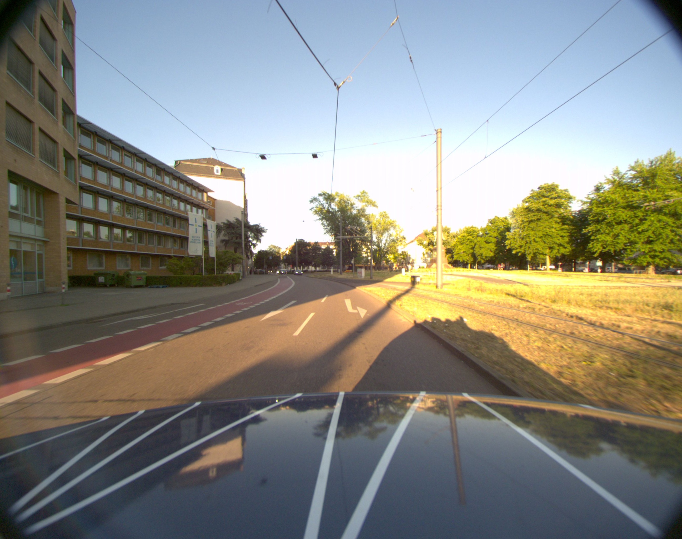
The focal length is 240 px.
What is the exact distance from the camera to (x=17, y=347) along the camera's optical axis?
6.04 metres

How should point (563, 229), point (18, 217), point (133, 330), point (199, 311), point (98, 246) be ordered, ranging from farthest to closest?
point (563, 229), point (98, 246), point (18, 217), point (199, 311), point (133, 330)

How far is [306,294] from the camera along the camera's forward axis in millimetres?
16538

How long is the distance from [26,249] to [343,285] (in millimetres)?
21370

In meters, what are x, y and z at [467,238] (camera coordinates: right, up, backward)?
(40.19, 10.95, -76.82)

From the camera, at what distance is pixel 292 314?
9249 mm

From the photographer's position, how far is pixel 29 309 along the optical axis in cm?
1001

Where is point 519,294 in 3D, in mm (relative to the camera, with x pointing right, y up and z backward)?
(9714, -1221, -13149)

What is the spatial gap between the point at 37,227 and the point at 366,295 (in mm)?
21506

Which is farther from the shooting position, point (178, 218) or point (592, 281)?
point (178, 218)

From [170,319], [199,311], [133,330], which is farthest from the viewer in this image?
[199,311]

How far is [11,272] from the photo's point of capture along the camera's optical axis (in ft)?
40.6

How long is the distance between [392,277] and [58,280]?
31.9 m

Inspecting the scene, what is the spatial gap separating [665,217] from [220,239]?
6797 cm

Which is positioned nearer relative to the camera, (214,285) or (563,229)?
(214,285)

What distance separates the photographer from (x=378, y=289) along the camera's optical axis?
17.5 meters

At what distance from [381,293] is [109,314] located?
1272 centimetres

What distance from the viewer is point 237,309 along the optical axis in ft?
36.3

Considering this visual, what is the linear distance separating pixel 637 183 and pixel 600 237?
765cm

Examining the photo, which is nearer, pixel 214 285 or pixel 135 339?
pixel 135 339

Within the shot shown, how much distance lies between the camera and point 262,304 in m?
12.6

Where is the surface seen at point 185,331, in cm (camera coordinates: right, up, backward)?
(-458, -173, -700)

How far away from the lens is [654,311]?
787 cm
